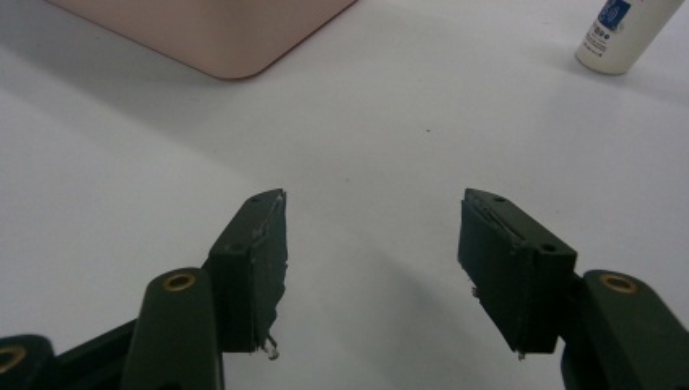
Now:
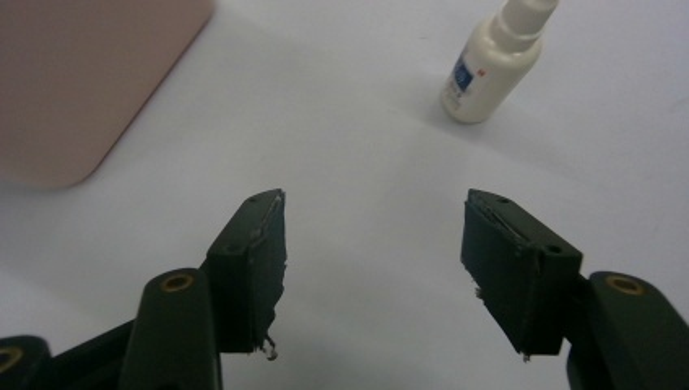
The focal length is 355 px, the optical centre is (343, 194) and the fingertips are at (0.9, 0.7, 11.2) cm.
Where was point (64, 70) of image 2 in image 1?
out of view
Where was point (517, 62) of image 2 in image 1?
out of view
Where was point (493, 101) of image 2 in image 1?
[643, 40]
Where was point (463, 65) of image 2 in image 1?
[618, 0]
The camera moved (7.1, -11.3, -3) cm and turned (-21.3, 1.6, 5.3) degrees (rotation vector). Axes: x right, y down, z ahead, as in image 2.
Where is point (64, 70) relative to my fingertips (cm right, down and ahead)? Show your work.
In image 1: out of view, so can't triangulate
Depth by eye ≈ 14.1 cm
Right of the camera ≈ -11.3 cm
Down from the camera ≈ -5.0 cm
From the fingertips = (right, down, depth) - fingertips = (-11.3, -5.0, 14.1) - (0.9, 0.7, 11.2) = (-12.2, -5.7, 2.9) cm
Would the fingertips close on that exact spot? no
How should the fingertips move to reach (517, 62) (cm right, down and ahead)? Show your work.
In image 1: out of view, so can't triangulate
Depth by eye ≈ 14.7 cm
Right of the camera = (x - centre x) * depth / focal length = (517 - 343) * 14.7 / 355 = 7.2 cm
Down from the camera = (y - centre y) * depth / focal length = (62 - 194) * 14.7 / 355 = -5.5 cm
From the fingertips = (right, down, depth) - fingertips = (7.2, -5.5, 14.7) - (0.9, 0.7, 11.2) = (6.3, -6.2, 3.5) cm
Would the fingertips close on that exact spot? no
